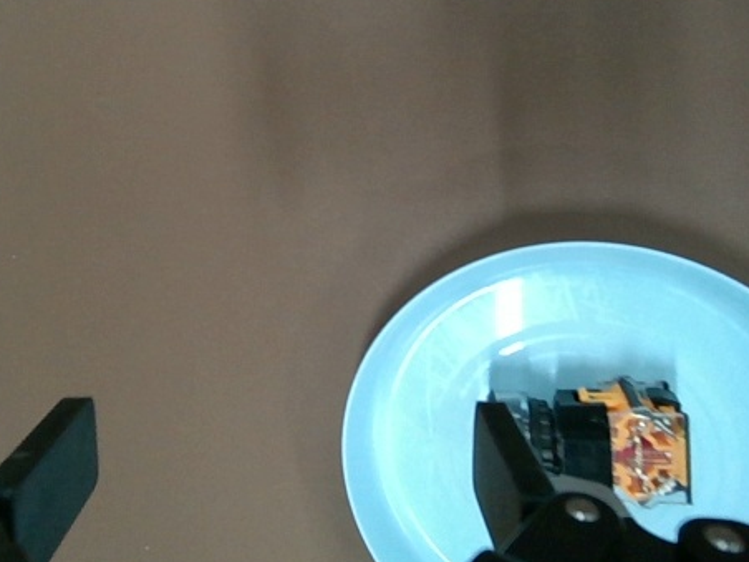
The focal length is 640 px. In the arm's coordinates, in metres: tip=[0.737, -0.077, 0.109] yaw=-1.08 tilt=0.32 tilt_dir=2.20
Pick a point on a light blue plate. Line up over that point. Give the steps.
Light blue plate: at (453, 368)
Going straight down, the gripper lands at: (383, 308)
Error right in the image ~ 0.030 m
Error up in the image ~ -0.022 m
Image right, in the arm's axes = (cos(yaw), sin(yaw)) = (cos(-1.08), sin(-1.08)) = (0.471, -0.882)
Image up, in the arm's axes = (-sin(yaw), cos(yaw)) = (0.882, 0.471)
Move = error right * image right + error up * image up = 0.030 * (0.471, -0.882) + (-0.022) * (0.882, 0.471) = (-0.005, -0.037) m
Goal = tip + move = (0.737, -0.077) + (-0.005, -0.037) = (0.732, -0.114) m
Length of the move = sqrt((-0.005)**2 + (-0.037)**2) = 0.037 m
Lined up before the move (within 0.02 m)? 0.037 >= 0.02, so no
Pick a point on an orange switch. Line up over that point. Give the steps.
Orange switch: at (613, 436)
Going straight down, the gripper lands at: (383, 308)
Error right in the image ~ 0.089 m
Error up in the image ~ -0.031 m
Image right, in the arm's axes = (cos(yaw), sin(yaw)) = (cos(-1.08), sin(-1.08)) = (0.471, -0.882)
Image up, in the arm's axes = (-sin(yaw), cos(yaw)) = (0.882, 0.471)
Move = error right * image right + error up * image up = 0.089 * (0.471, -0.882) + (-0.031) * (0.882, 0.471) = (0.015, -0.093) m
Goal = tip + move = (0.737, -0.077) + (0.015, -0.093) = (0.752, -0.170) m
Length of the move = sqrt(0.015**2 + (-0.093)**2) = 0.094 m
Lined up before the move (within 0.02 m)? 0.094 >= 0.02, so no
